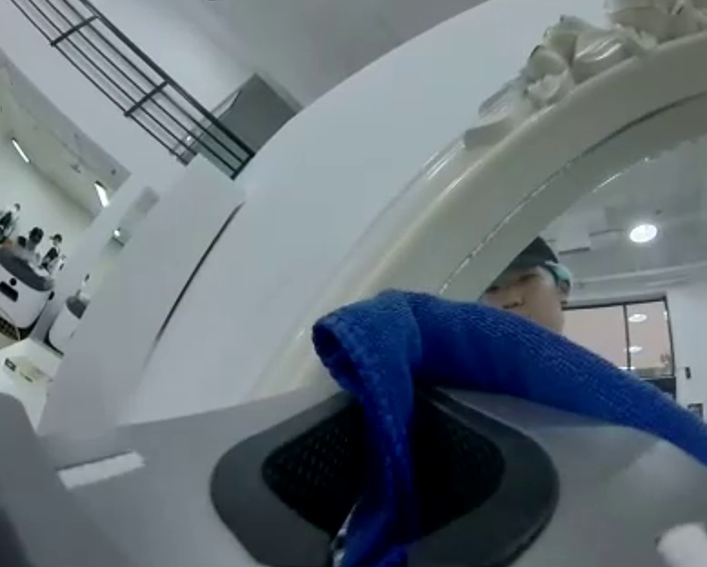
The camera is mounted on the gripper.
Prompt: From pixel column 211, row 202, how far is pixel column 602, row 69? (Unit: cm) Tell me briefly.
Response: I get 113.5 centimetres.

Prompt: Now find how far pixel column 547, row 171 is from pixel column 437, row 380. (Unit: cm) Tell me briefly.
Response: Close to 11.4 centimetres.

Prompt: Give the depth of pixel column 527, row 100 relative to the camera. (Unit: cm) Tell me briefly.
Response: Pixel column 527, row 100 sits about 10.4 centimetres away.

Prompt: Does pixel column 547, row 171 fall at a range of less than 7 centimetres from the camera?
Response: No

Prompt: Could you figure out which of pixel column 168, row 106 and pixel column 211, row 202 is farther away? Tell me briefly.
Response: Farther: pixel column 168, row 106

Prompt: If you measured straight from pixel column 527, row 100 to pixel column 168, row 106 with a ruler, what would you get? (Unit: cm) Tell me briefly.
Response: Around 423.2 centimetres, point to point.

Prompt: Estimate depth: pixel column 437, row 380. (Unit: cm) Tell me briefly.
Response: Approximately 10.0 centimetres.

